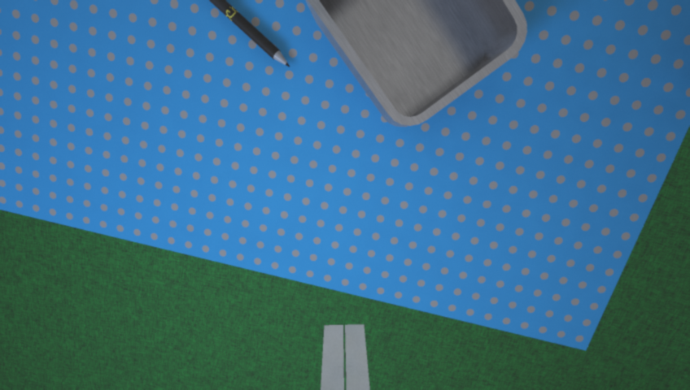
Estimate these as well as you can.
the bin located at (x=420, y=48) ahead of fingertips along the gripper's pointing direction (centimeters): 22.7
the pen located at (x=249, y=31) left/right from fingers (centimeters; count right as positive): -8.6
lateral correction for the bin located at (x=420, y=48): right
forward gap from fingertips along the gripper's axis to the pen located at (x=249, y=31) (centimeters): 23.7
